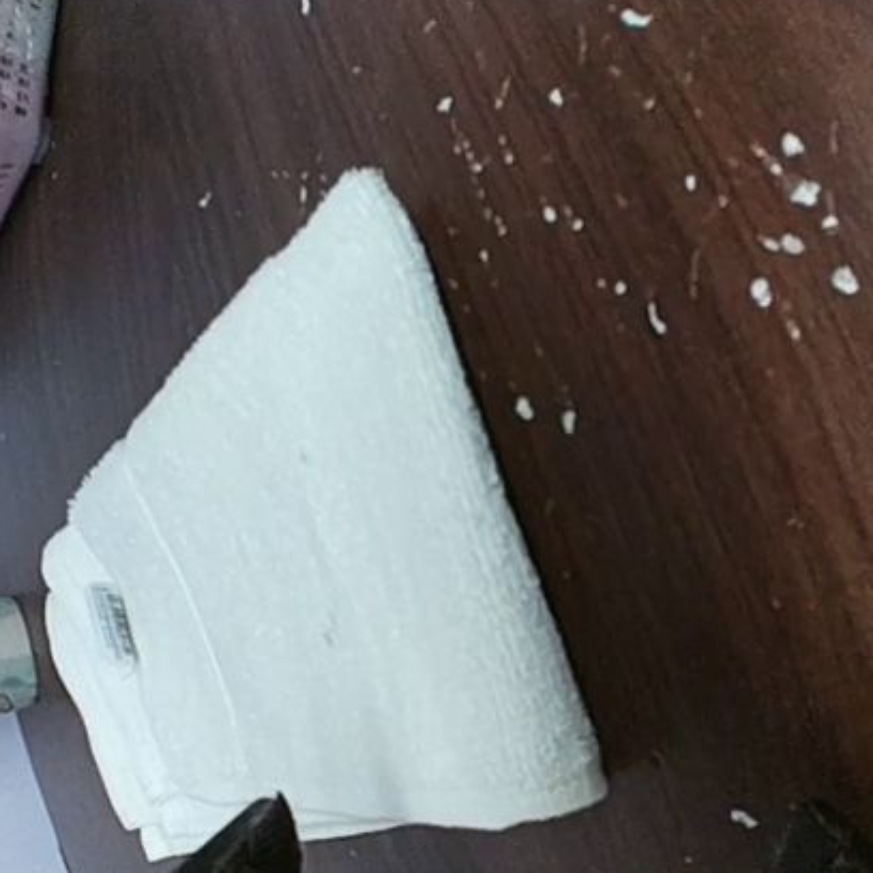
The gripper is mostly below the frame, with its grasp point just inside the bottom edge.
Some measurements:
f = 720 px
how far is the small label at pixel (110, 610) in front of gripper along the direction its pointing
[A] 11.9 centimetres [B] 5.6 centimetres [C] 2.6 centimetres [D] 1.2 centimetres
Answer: A
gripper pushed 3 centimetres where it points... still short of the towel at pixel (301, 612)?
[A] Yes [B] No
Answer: A
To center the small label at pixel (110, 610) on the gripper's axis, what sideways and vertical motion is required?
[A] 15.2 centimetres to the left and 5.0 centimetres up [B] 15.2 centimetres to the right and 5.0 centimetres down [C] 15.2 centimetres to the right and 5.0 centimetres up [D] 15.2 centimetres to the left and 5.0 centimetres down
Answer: D
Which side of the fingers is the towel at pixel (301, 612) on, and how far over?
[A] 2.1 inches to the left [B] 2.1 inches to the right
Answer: A
